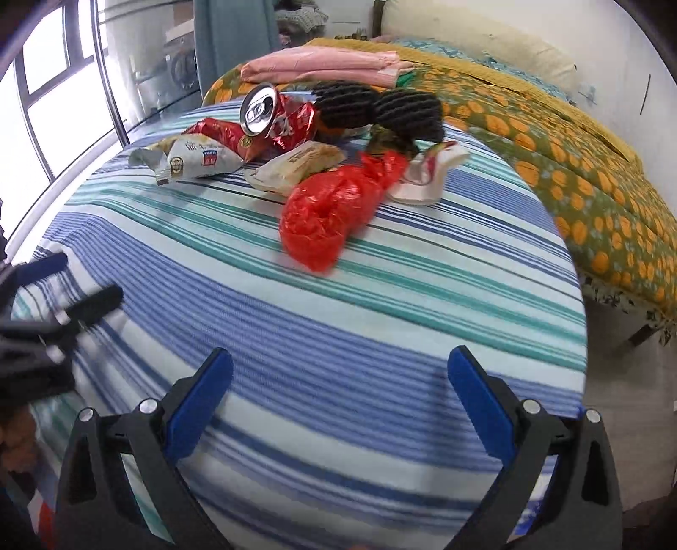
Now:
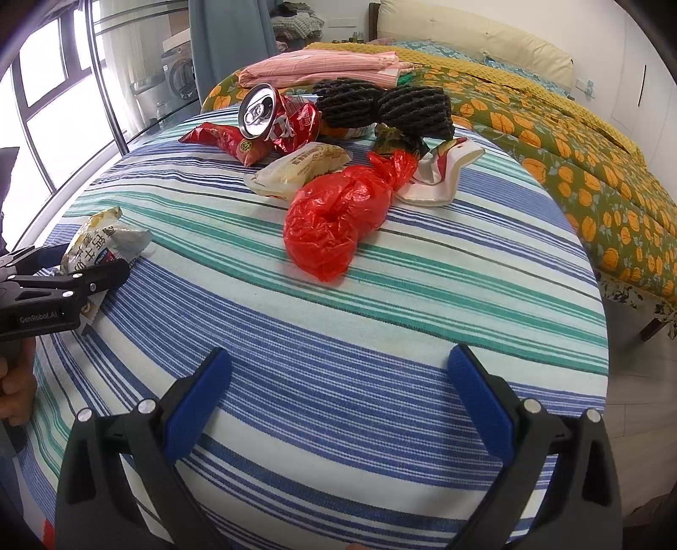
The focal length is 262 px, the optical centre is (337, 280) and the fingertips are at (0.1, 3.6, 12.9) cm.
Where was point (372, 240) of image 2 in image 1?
[361, 235]
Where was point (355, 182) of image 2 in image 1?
[346, 181]
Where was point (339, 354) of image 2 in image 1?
[325, 336]
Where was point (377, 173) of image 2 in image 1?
[367, 173]
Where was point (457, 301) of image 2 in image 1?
[438, 293]
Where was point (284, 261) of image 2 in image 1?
[278, 251]
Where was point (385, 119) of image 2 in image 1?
[379, 120]
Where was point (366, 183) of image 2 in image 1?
[356, 182]
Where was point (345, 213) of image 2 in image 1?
[335, 210]
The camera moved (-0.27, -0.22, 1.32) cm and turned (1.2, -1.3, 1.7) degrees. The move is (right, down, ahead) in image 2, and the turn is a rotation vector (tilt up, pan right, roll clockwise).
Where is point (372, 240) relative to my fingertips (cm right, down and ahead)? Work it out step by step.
Same point in image 1: (361, 235)
Lens distortion: small
Corrected for the turn = (361, 235) rotated by (-1.2, 1.3, -1.7) degrees = (366, 240)
Parallax in x = 366 - 372 = -6 px, too small to triangulate
Depth by eye ≈ 15.7 cm
Right of the camera = (x - centre x) · depth / focal length = (372 - 337) · 15.7 / 262 = 2.1 cm
Down from the camera = (y - centre y) · depth / focal length = (240 - 280) · 15.7 / 262 = -2.4 cm
From the fingertips = (right, down, depth) - fingertips = (2.1, -2.4, 15.7) - (0.1, 3.6, 12.9) = (2.0, -6.0, 2.8) cm
Between the fingers? no
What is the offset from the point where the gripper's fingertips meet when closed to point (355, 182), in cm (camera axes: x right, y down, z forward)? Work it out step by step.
Same point in image 1: (346, 181)
Lens distortion: small
Corrected for the turn = (346, 181) rotated by (-1.2, 1.3, -1.7) degrees = (349, 187)
Parallax in x = 349 - 355 = -6 px, too small to triangulate
Depth by eye ≈ 13.9 cm
Right of the camera ≈ 1.0 cm
Down from the camera ≈ -5.5 cm
From the fingertips = (right, down, depth) - fingertips = (1.0, -5.5, 13.9) - (0.1, 3.6, 12.9) = (0.9, -9.1, 1.0) cm
Between the fingers? no
